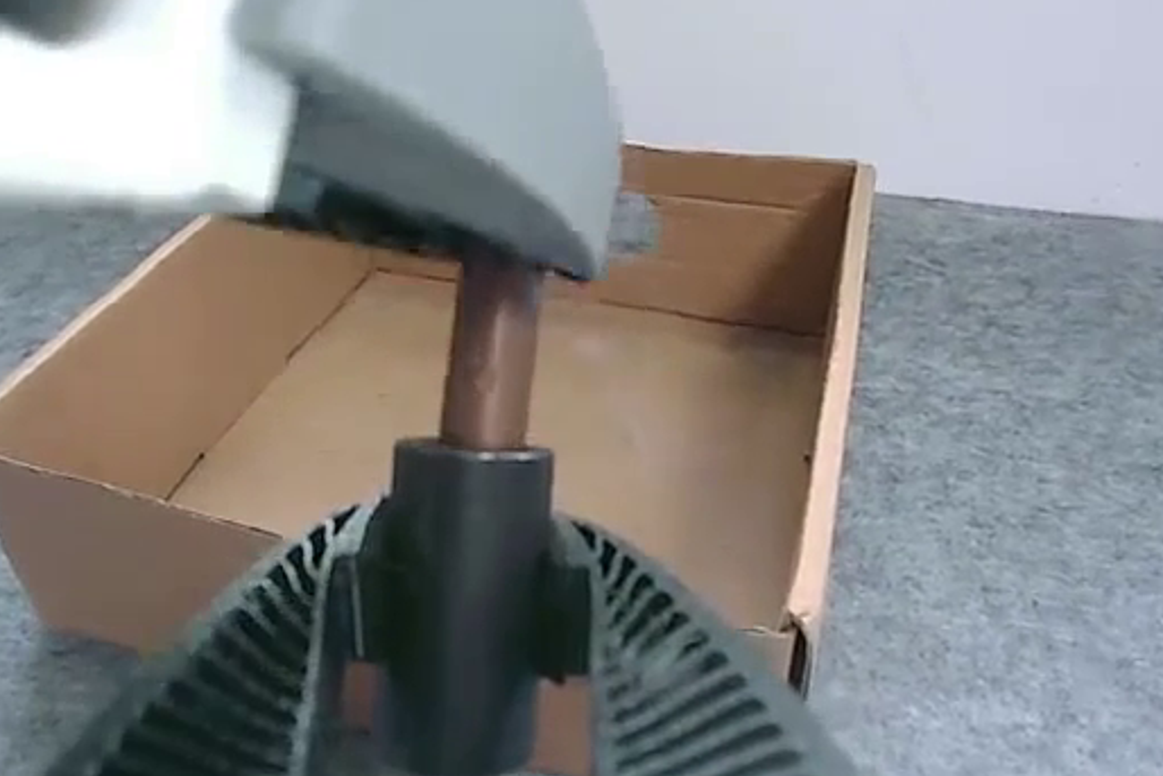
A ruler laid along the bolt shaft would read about 2 cm.
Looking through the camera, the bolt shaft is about 12 cm away.
